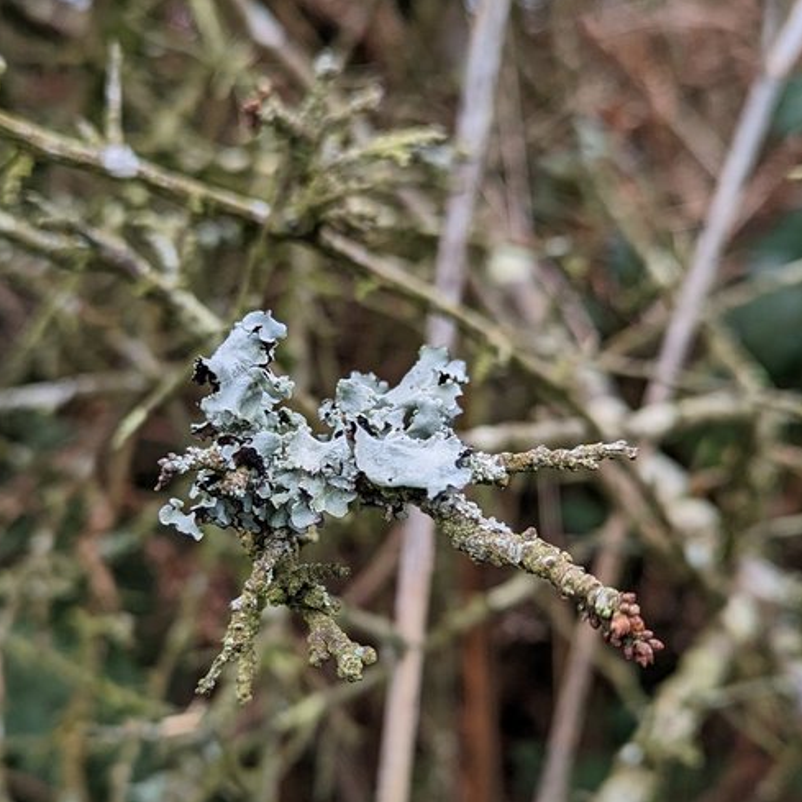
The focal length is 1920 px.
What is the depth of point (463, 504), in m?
0.299
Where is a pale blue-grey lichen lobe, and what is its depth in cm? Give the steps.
Position in the image: (305, 461)
Endpoints: (164, 466), (451, 422)
Apparent size = sqrt((451 - 164)^2 + (466 - 422)^2) = 290 px
Real size ≈ 4.6 cm
Distance from the camera = focal length * real size / apparent size = 1920 * 4.6 / 290 = 30.5 cm
